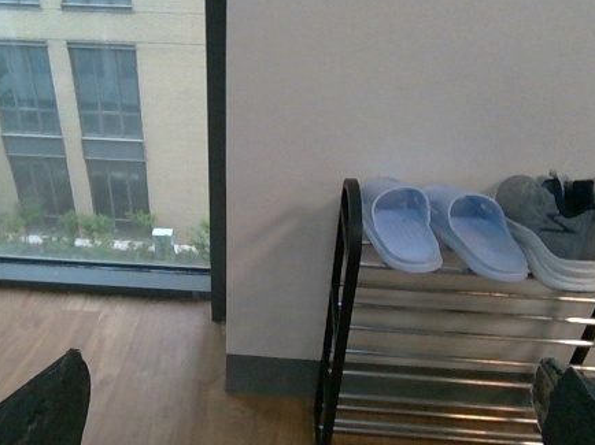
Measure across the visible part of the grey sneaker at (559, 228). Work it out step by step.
Physical size: about 16.9 cm
Endpoints: (538, 179), (587, 290)
Apparent size = sqrt((587 - 538)^2 + (290 - 179)^2) = 121 px
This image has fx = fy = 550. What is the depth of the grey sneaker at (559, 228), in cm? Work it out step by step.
Depth = focal length * physical size / apparent size = 550 * 16.9 / 121 = 76.8 cm
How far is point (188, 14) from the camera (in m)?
1.203
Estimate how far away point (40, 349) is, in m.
1.299
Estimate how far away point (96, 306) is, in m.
1.428
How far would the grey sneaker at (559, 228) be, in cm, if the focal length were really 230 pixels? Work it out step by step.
Depth = focal length * physical size / apparent size = 230 * 16.9 / 121 = 32.1 cm
